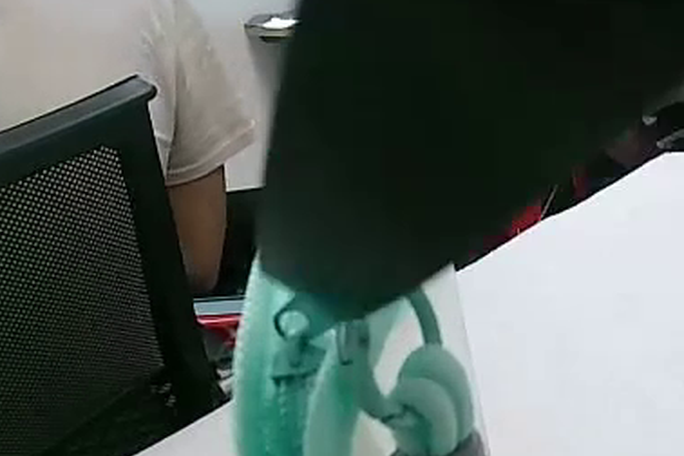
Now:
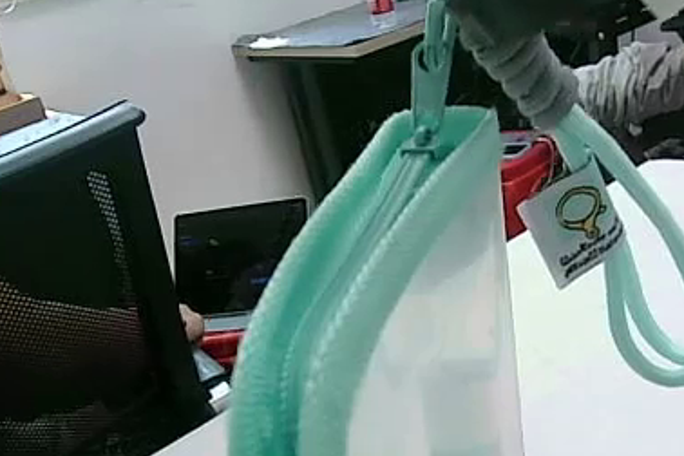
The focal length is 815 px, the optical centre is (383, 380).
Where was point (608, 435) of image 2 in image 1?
[619, 427]
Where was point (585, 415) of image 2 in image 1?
[596, 406]
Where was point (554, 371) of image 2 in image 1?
[566, 362]
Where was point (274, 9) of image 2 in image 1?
out of view
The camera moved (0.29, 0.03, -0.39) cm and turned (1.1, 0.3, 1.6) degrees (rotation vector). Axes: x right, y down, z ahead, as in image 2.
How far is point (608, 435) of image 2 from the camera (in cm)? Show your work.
Same point in image 1: (619, 427)
Lens distortion: small
With the camera's turn undone = (619, 427) rotated by (-1.1, -0.3, -1.6) degrees = (616, 436)
Shift in x = 616 - 608 = 8 px, too small to triangulate
Depth ≈ 39.4 cm
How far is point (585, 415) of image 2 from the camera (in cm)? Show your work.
Same point in image 1: (596, 406)
Lens distortion: small
With the camera's turn undone = (596, 406) rotated by (-1.1, -0.3, -1.6) degrees = (592, 416)
Shift in x = 592 - 585 = 7 px, too small to triangulate
Depth ≈ 41.0 cm
